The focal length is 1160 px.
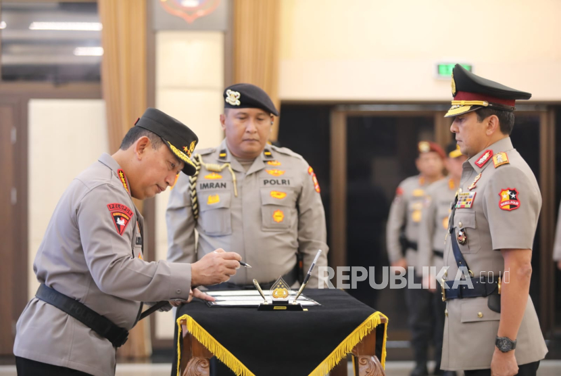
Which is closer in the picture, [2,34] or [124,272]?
[124,272]

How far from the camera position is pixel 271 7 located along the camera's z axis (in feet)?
30.2

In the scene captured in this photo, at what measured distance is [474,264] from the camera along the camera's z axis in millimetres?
3973

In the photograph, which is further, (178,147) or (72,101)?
(72,101)

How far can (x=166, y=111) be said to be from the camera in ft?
29.5

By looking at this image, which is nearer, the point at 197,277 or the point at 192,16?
the point at 197,277

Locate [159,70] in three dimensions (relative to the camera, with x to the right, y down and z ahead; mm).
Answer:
(-947, -915, 9086)

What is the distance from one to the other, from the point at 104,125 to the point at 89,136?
15cm

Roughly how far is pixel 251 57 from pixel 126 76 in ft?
3.23

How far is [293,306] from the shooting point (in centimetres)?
385

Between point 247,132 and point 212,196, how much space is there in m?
0.33

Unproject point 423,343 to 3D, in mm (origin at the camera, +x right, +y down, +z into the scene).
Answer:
(1067, 1163, 8687)

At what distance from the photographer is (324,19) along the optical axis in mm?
9734

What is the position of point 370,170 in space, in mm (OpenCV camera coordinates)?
(801, -154, 10406)

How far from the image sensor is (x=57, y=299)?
3.45 meters

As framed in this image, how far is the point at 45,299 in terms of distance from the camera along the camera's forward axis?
3.48m

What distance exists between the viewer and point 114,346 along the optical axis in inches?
146

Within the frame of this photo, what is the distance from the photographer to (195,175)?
539cm

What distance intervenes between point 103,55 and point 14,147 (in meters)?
1.03

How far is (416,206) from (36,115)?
123 inches

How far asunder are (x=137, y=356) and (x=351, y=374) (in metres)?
1.75
